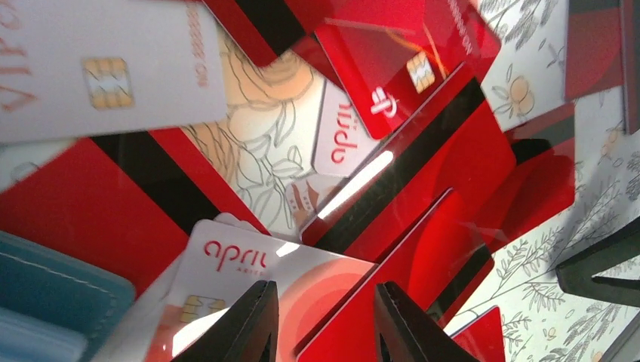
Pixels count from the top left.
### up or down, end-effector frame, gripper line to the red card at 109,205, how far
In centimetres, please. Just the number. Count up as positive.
3.1

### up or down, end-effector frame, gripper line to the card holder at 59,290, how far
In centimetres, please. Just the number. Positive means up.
1.5

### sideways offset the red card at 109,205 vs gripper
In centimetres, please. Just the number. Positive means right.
-5.6

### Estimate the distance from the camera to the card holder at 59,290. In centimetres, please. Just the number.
7.6

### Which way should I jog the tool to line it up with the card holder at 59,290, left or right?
left

